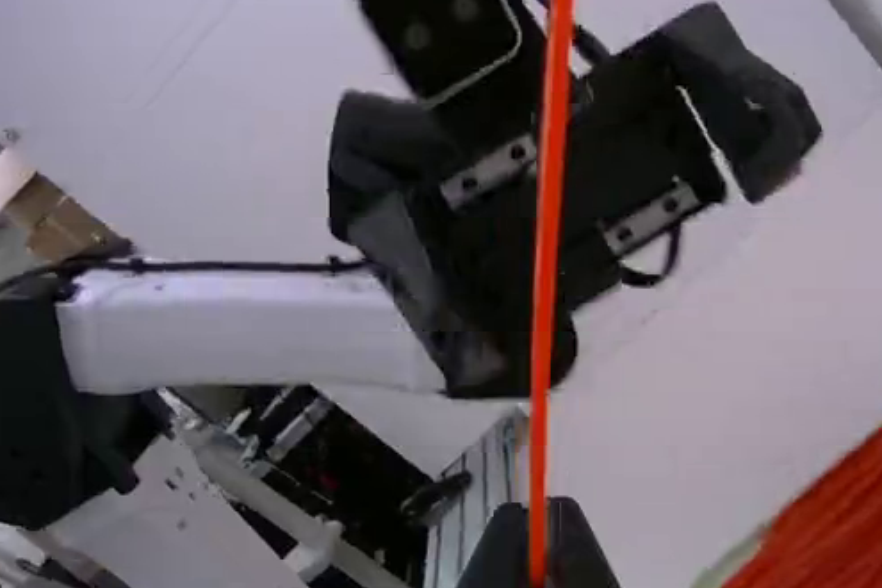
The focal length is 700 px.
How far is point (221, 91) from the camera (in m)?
0.776
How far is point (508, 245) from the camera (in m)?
0.256
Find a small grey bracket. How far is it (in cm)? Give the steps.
Pixel: (676, 204)
Edge pixels: (610, 248), (692, 189)
Size in the image = √((692 - 610)² + (248 - 189)²) = 101 px
Actual size ≈ 3.8 cm
Depth = focal length · actual size / size in the image = 700 · 3.8 / 101 = 26.3 cm
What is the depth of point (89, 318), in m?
0.320
